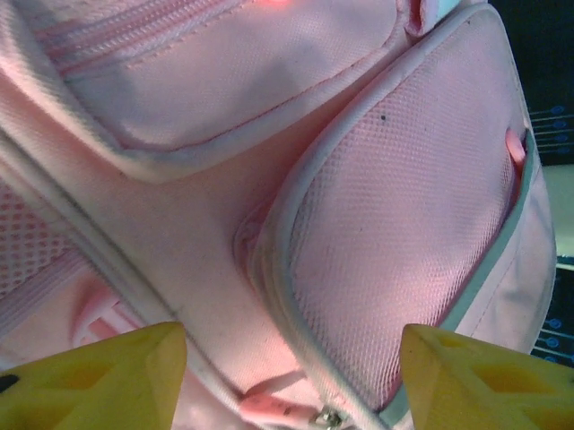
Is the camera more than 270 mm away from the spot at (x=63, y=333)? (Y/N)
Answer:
N
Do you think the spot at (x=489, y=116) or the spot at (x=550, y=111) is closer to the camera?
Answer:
spot at (x=489, y=116)
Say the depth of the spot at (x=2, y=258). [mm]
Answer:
103
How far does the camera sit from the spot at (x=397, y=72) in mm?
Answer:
127
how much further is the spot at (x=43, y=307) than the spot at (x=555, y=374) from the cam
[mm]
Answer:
47
